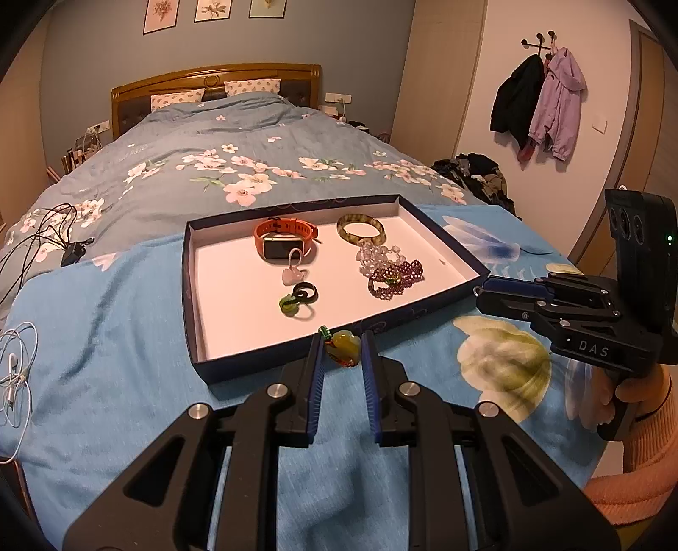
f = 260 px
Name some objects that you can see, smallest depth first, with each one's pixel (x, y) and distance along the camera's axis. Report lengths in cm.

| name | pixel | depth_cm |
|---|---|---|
| shallow white box | [235, 326] | 20.5 |
| pink padlock charm | [291, 276] | 24.9 |
| orange smart watch | [275, 237] | 26.3 |
| brown bangle | [345, 220] | 34.7 |
| black jacket | [516, 101] | 104.7 |
| patterned pillow | [158, 101] | 125.9 |
| patterned pillow | [233, 88] | 147.1 |

